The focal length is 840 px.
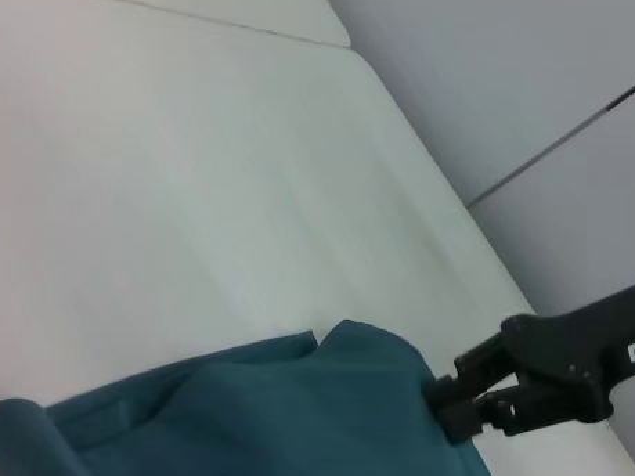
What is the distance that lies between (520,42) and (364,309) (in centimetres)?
39.0

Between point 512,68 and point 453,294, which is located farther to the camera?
point 512,68

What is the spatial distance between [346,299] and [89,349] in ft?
0.75

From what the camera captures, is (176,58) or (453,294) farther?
(453,294)

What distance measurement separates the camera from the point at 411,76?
2.921 ft

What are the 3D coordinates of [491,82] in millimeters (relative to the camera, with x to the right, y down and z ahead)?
(174, -156, 852)

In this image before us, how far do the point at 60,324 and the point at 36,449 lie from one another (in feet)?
0.28

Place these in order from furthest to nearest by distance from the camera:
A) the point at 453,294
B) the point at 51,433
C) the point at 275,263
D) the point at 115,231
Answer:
the point at 453,294 > the point at 275,263 > the point at 115,231 > the point at 51,433

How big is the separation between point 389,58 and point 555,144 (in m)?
0.20

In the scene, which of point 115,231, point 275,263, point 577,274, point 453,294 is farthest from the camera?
point 577,274

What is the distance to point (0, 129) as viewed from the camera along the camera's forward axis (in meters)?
0.41

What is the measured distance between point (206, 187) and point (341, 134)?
0.23m

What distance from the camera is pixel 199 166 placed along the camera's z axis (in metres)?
0.52

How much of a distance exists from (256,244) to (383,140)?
0.997 ft

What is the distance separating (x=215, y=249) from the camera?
48.6 cm

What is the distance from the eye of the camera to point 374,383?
0.46m

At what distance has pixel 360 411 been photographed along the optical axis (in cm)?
44.4

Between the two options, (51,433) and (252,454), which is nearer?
(51,433)

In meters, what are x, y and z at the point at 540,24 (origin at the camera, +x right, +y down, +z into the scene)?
(0.214, -0.206, 0.823)

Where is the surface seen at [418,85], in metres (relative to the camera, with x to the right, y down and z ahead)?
(0.106, -0.160, 0.888)

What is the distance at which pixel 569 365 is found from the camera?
450 millimetres

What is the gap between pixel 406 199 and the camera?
0.75 m

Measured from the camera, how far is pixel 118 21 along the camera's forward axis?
553mm
